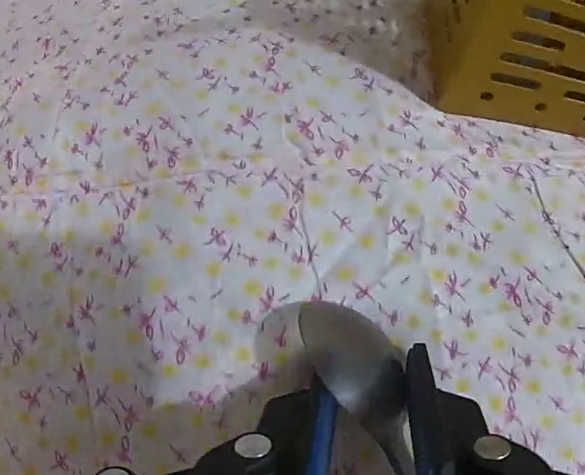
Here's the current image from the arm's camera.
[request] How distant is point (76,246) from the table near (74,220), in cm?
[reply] 1.0 centimetres
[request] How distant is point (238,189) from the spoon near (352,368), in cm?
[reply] 7.3 centimetres
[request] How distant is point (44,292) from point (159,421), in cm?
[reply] 5.6 centimetres
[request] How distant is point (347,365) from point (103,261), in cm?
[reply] 8.5 centimetres
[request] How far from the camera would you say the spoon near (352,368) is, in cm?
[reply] 10.1 centimetres
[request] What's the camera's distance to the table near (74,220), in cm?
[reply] 14.5 centimetres
